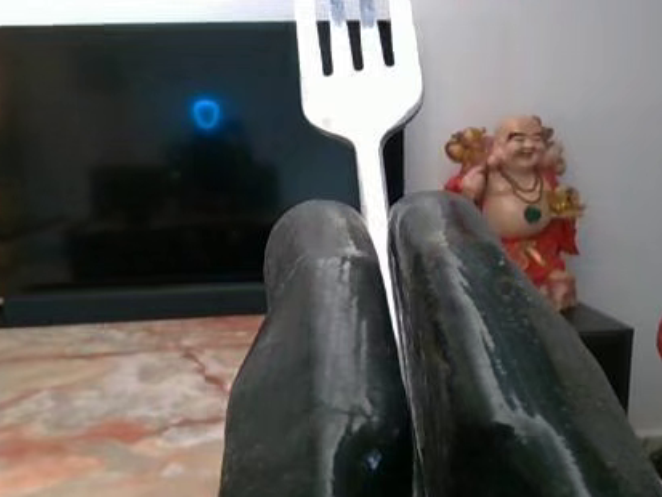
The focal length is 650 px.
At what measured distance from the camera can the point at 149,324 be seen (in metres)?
0.909

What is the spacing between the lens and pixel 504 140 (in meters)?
1.510

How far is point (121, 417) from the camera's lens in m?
0.591

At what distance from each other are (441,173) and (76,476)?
1340mm

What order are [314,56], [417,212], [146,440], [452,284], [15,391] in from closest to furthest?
[452,284], [417,212], [314,56], [146,440], [15,391]

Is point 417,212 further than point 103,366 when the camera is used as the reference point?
No

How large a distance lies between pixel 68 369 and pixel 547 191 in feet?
3.754

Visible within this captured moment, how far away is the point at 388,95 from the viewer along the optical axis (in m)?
0.118

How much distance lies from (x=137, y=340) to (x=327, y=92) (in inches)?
30.50

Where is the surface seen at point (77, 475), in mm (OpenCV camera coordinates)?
(-195, 175, 491)

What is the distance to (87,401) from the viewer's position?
63.3 cm

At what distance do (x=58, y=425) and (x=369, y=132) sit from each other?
1.839ft

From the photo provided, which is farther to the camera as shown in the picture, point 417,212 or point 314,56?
point 314,56

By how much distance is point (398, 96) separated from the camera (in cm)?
11.7

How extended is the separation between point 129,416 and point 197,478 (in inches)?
5.74

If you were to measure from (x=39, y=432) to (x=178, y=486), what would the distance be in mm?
177

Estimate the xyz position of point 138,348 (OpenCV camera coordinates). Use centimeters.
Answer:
(-24.2, 12.6, 80.4)

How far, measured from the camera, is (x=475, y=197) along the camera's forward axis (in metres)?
1.474

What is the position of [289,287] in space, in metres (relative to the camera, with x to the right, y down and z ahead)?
(-0.005, 0.005, 0.076)

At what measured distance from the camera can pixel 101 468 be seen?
1.633 ft

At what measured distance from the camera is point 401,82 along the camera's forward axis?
0.389ft

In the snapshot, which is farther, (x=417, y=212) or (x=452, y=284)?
(x=417, y=212)

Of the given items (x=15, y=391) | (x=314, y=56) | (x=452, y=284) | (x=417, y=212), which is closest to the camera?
(x=452, y=284)
